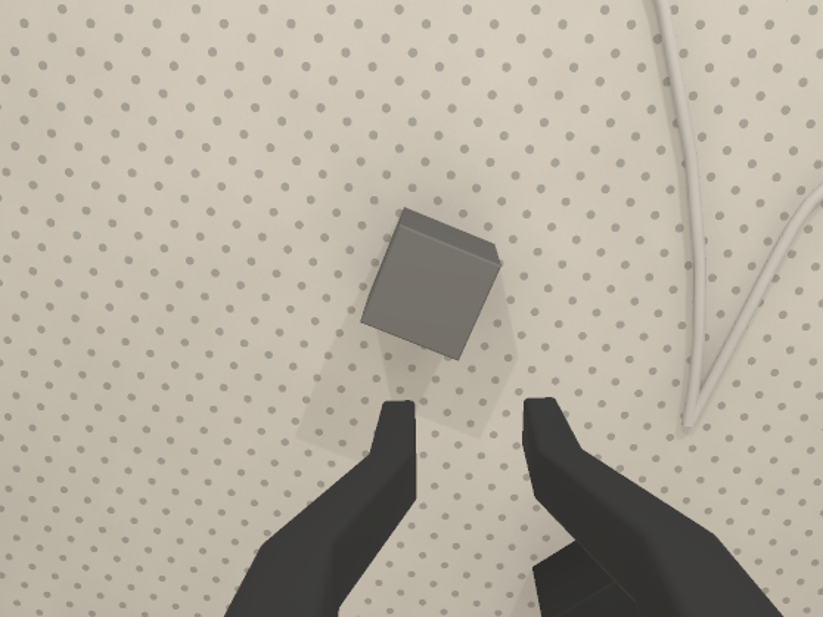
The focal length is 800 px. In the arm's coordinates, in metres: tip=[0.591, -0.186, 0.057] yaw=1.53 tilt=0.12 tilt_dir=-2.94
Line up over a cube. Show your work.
Cube: pixel (431, 284)
Where the gripper would land: (459, 310)
Gap right in the image ≈ -0.009 m
Gap up in the image ≈ 0.009 m
Image right, in the arm's axes = (cos(yaw), sin(yaw)) = (cos(1.53), sin(1.53)) = (0.041, 0.999)
Image up, in the arm's axes = (-sin(yaw), cos(yaw)) = (-0.999, 0.041)
Move = gap right × image right + gap up × image up = -0.009 × (0.041, 0.999) + 0.009 × (-0.999, 0.041) = (-0.009, -0.009) m
Goal = tip + move = (0.591, -0.186) + (-0.009, -0.009) = (0.582, -0.195) m
Distance to move = √((-0.009)² + (-0.009)²) = 0.013 m
Already lined up (within 0.02 m)? 0.013 < 0.02, so yes
